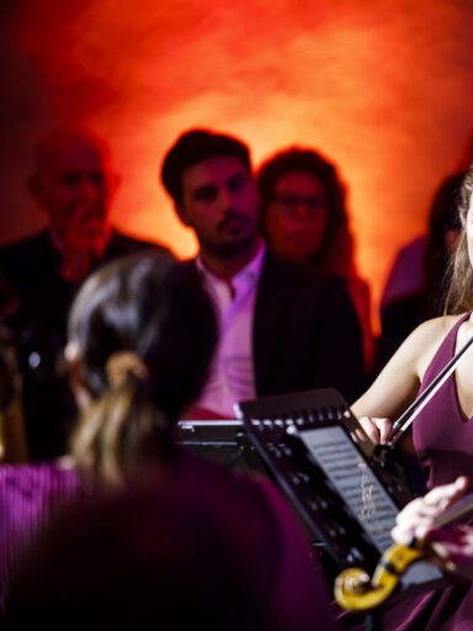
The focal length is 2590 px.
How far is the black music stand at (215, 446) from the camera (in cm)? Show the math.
Opposite edges: (177, 442), (259, 455)
True size: about 17.7 cm
Size in the image = sqrt((259 - 177)^2 + (455 - 442)^2) = 83 px
Depth = focal length * true size / size in the image = 2590 * 17.7 / 83 = 552.3 cm
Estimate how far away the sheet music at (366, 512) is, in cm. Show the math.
Opposite edges: (318, 428), (422, 585)
True size: about 32.5 cm
Size in the image = sqrt((422 - 318)^2 + (585 - 428)^2) = 188 px
Depth = focal length * true size / size in the image = 2590 * 32.5 / 188 = 447.7 cm
